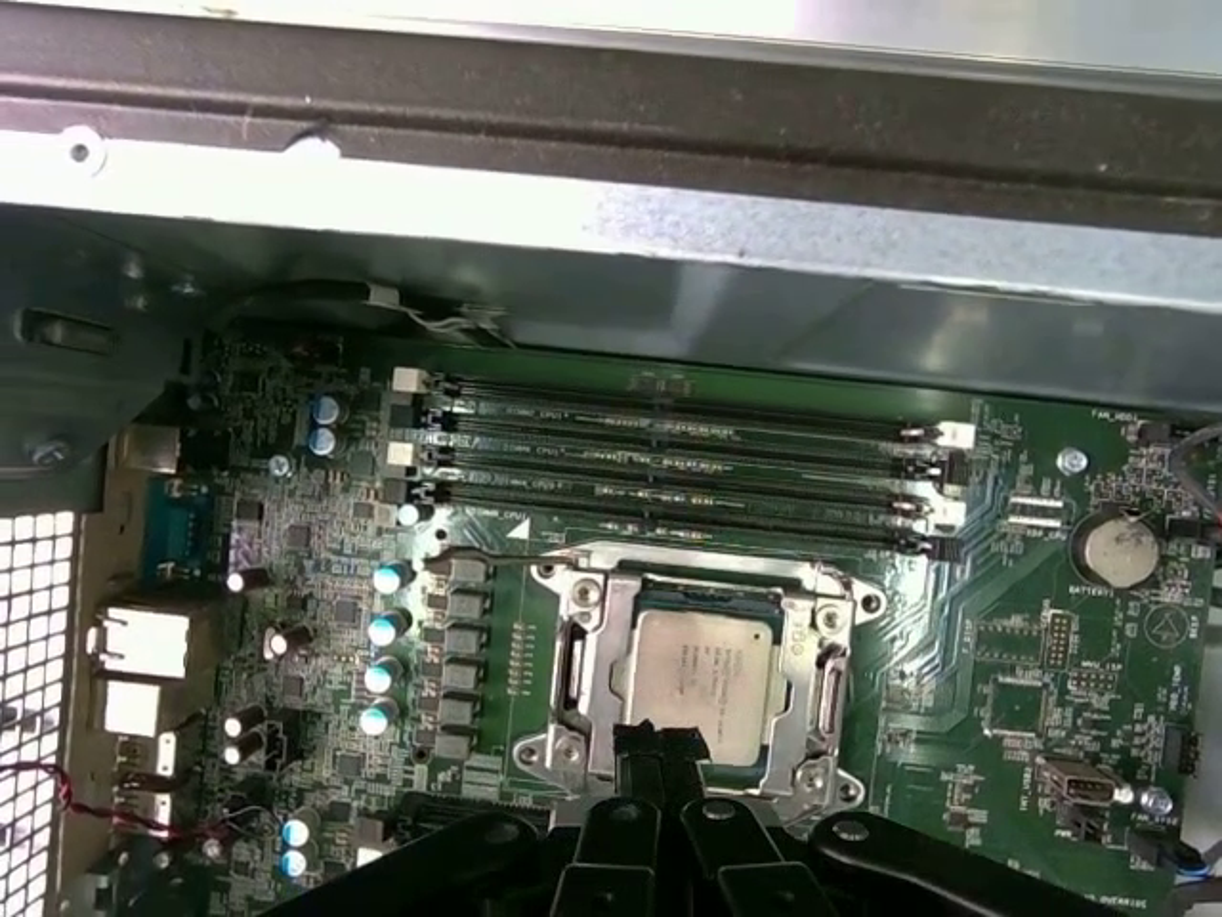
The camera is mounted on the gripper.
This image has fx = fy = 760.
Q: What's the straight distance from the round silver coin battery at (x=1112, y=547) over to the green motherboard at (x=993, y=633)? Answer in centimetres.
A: I'd say 4 cm.
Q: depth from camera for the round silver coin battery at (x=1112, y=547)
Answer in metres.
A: Depth: 0.21 m.
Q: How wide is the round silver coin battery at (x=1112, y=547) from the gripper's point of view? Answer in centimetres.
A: 2 cm
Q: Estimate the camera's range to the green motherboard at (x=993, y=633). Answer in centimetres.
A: Its depth is about 22 cm.
